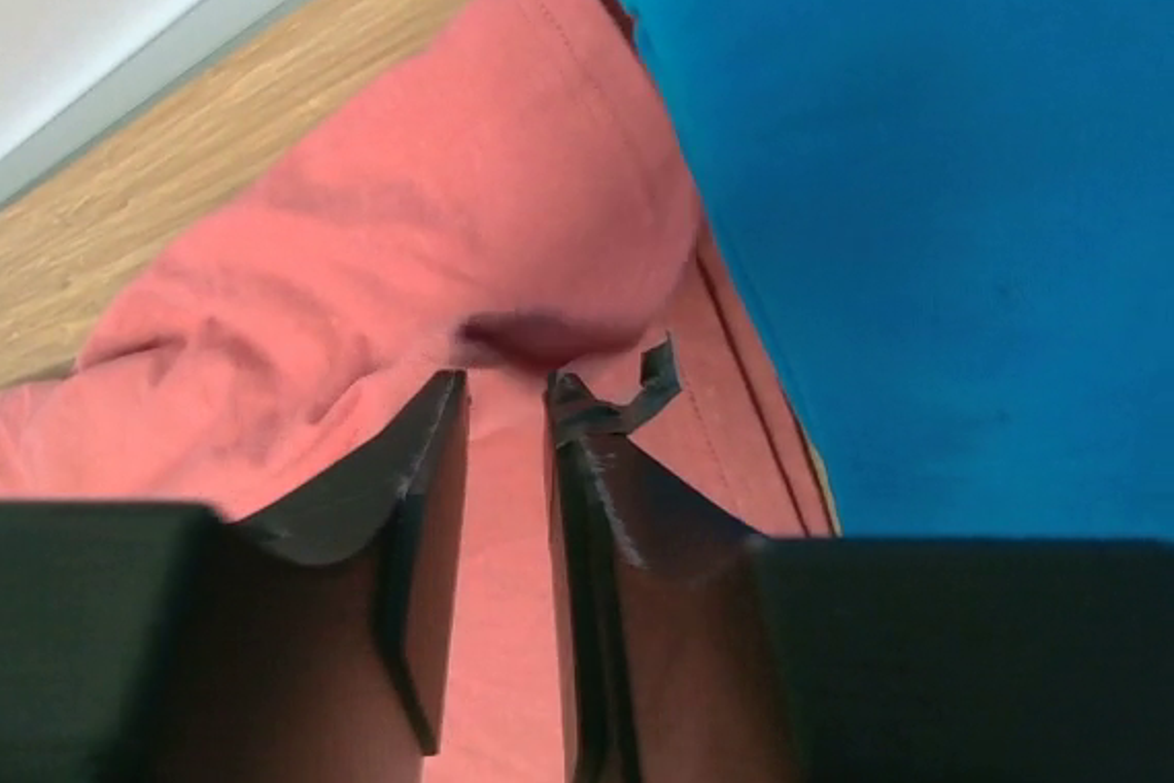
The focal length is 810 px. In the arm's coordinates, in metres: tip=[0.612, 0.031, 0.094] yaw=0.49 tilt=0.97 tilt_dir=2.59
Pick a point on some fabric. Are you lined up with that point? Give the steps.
Fabric: pixel (901, 7)
Going straight down, the gripper lands at: (653, 351)
Offset right in the picture ~ 0.063 m
Offset up in the picture ~ 0.063 m
Picture right, in the arm's axes = (cos(yaw), sin(yaw)) = (cos(0.49), sin(0.49)) = (0.882, 0.471)
Picture up, in the arm's axes = (-sin(yaw), cos(yaw)) = (-0.471, 0.882)
Move = offset right * picture right + offset up * picture up = 0.063 * (0.882, 0.471) + 0.063 * (-0.471, 0.882) = (0.026, 0.085) m
New position = tip + move = (0.612, 0.031) + (0.026, 0.085) = (0.638, 0.116) m
Distance to move = sqrt(0.026**2 + 0.085**2) = 0.089 m
Lined up (within 0.02 m)? 0.089 >= 0.02, so no
